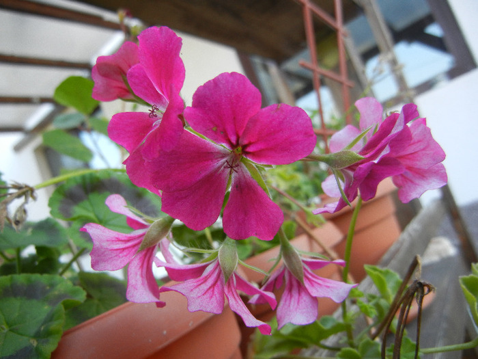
The z-distance from the camera to the magenta geranium flower at pixel x=229, y=158 is 5.0 inches.
The thin green stalk at pixel x=348, y=264 has a depth from the camera of 7.2 inches.
The green leaf at pixel x=92, y=202 sits 8.9 inches from the camera.
In this photo, of the surface at x=51, y=262 and the surface at x=103, y=78, the one closer to the camera is the surface at x=103, y=78.
Along the camera's viewing axis, the pink flower petal at pixel x=189, y=164 is 4.7 inches out.
The camera is separated from the surface at x=397, y=142 by 4.8 inches.
From the viewpoint of this photo, the surface at x=207, y=148 is 4.8 inches away.
